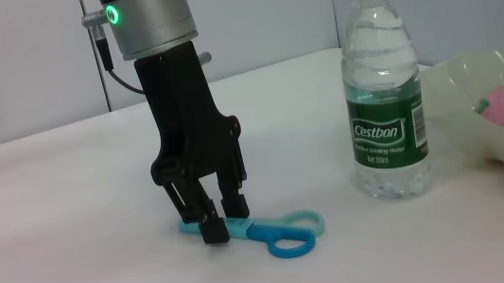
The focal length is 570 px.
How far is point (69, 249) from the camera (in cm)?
46.6
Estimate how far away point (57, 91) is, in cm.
81.6
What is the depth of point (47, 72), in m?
0.807
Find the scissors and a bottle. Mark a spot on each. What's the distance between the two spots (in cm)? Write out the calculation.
Scissors: at (269, 231), depth ≈ 42.7 cm
Bottle: at (382, 89), depth ≈ 42.7 cm
Difference across the image ≈ 13.5 cm
Depth difference = 42.7 - 42.7 = 0.0 cm
Straight-line distance = √(difference across the image² + depth difference²) = √(13.5² + 0.0²) = 13.5 cm
